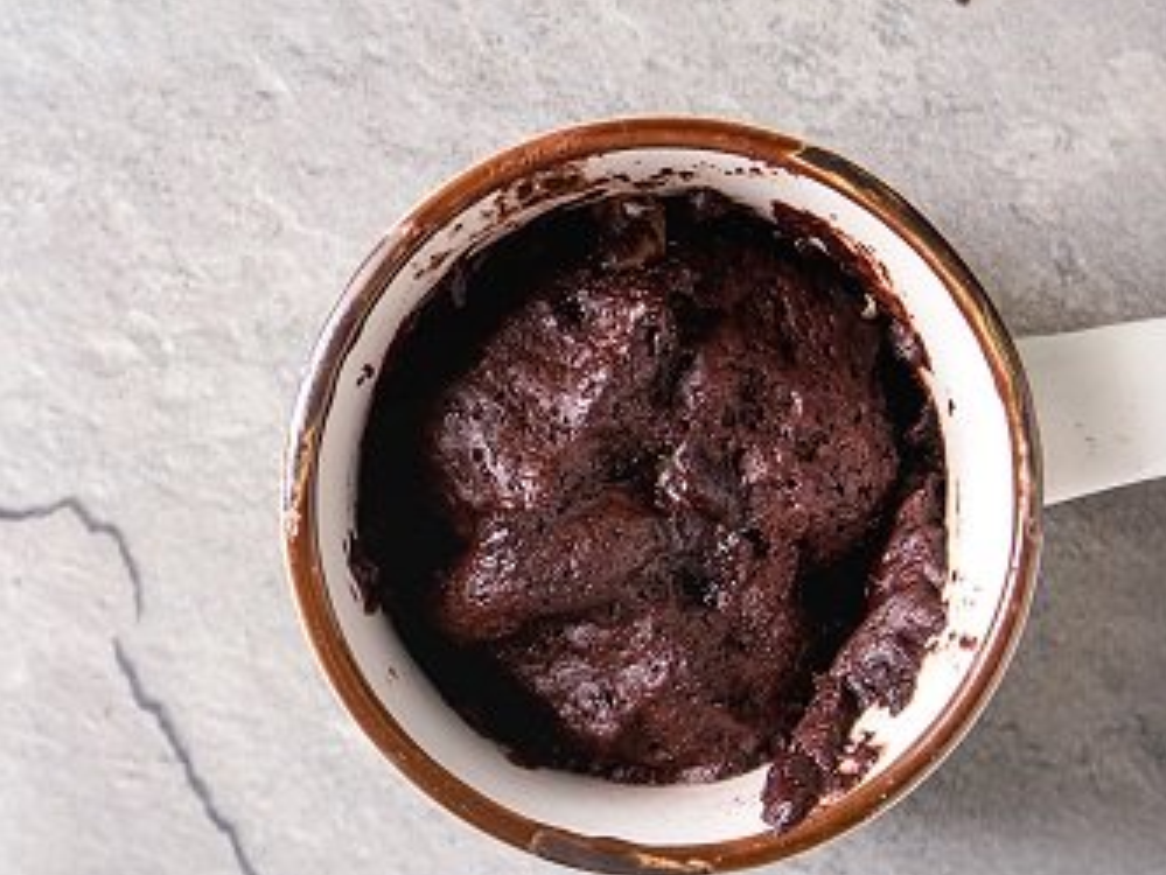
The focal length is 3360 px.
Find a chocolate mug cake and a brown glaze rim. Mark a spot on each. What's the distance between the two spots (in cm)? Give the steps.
Chocolate mug cake: pixel (660, 495), depth ~ 38.1 cm
Brown glaze rim: pixel (341, 355), depth ~ 37.3 cm
Offset across the image ~ 4.0 cm
Depth offset = 38.1 - 37.3 = 0.8 cm
Straight-line distance = sqrt(offset across the image**2 + depth offset**2) = sqrt(4.0**2 + 0.8**2) = 4.1 cm
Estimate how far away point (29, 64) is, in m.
0.431
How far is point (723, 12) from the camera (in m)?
0.426
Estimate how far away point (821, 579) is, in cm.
38.6
